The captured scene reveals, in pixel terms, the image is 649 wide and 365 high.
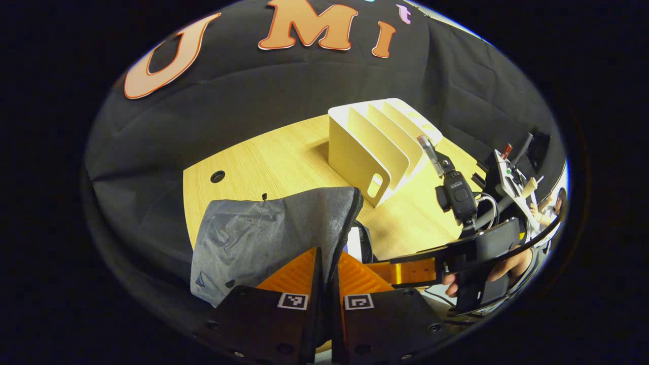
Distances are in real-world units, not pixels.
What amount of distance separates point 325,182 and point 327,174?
1.38 inches

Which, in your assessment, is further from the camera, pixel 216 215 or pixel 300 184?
pixel 300 184

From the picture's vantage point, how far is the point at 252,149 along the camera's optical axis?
0.547 meters

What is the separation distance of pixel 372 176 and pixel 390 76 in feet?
2.537

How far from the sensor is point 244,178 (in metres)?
0.458

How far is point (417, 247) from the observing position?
0.335 m

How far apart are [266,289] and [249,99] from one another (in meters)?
0.581

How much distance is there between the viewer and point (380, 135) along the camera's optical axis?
374mm

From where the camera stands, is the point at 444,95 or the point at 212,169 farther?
the point at 444,95

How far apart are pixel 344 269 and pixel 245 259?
0.865 ft

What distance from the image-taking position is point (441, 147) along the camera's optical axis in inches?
23.87

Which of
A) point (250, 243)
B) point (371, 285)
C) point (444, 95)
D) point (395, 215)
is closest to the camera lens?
point (371, 285)

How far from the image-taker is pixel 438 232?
1.178 feet

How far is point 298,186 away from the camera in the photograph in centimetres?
44.5

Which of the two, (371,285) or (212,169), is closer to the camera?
(371,285)

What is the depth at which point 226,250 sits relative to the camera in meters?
0.271

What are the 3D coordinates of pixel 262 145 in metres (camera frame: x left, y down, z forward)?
(0.228, -0.169, 0.567)

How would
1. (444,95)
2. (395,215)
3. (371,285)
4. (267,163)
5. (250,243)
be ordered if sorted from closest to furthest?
(371,285)
(250,243)
(395,215)
(267,163)
(444,95)

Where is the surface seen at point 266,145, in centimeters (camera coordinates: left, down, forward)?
(21.1, -16.5, 56.4)

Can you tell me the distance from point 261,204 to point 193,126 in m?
0.392

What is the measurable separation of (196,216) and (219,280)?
0.753ft

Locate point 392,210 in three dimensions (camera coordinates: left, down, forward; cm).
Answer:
(-18.7, 8.0, 40.5)

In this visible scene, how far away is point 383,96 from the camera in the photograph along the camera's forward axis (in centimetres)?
79.8
